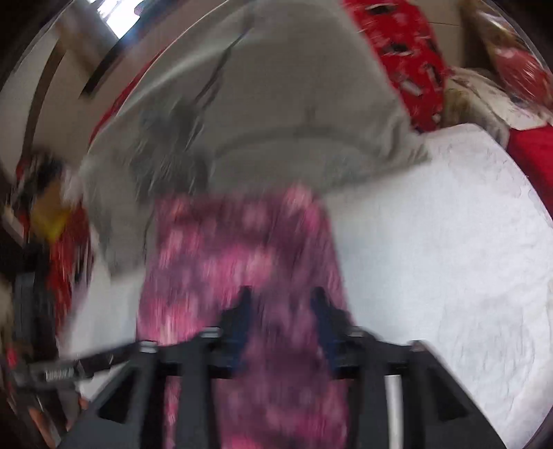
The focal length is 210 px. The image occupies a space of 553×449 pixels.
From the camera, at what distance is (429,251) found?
0.140m

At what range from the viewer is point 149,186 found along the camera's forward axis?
0.820 ft

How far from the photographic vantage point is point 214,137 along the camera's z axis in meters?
0.200

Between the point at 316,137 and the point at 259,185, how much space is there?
7.9 cm

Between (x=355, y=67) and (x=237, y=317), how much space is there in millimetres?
227

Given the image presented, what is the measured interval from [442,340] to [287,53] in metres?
0.263

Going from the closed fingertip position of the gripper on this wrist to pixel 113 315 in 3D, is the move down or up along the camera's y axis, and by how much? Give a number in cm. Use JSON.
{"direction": "down", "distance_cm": 12.7}

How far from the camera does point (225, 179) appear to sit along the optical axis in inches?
8.83

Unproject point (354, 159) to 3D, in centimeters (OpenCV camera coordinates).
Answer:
(7.7, -7.8, 19.9)

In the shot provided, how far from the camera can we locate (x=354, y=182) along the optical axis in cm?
21.7

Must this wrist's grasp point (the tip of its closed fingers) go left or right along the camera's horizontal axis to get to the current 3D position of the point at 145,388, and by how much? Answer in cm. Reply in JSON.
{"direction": "left", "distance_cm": 4.4}

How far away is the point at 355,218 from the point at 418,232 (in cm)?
6.3

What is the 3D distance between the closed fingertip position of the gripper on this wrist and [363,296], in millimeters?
67

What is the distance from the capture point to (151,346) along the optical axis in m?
0.067

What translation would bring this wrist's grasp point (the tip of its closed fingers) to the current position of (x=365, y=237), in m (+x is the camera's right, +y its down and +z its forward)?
(0.075, -0.034, 0.047)

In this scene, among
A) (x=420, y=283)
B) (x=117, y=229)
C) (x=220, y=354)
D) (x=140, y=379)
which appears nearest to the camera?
(x=140, y=379)

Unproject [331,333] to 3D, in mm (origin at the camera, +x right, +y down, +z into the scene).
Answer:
(22, 41, 81)

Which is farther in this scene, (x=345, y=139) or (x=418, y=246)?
(x=345, y=139)

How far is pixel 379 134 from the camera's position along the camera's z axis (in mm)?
182

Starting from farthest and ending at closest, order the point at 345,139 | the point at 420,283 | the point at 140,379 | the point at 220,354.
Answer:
the point at 345,139
the point at 420,283
the point at 220,354
the point at 140,379

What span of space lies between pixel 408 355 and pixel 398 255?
10.6 cm

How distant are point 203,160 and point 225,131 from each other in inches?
1.72

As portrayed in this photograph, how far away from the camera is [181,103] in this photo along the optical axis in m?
0.184

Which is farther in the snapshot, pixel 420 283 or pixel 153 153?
pixel 153 153

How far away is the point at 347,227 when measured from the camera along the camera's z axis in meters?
0.190

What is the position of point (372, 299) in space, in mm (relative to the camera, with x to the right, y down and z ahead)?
(70, 49, 144)

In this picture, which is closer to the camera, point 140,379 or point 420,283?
point 140,379
